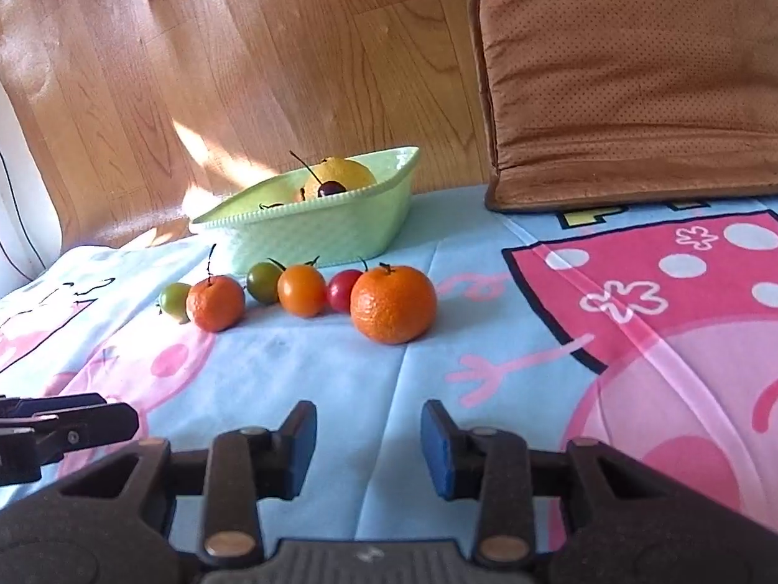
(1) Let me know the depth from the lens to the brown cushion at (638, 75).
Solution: 36.2cm
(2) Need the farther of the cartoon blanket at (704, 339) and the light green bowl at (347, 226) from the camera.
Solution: the light green bowl
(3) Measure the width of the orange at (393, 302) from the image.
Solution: 4.1cm
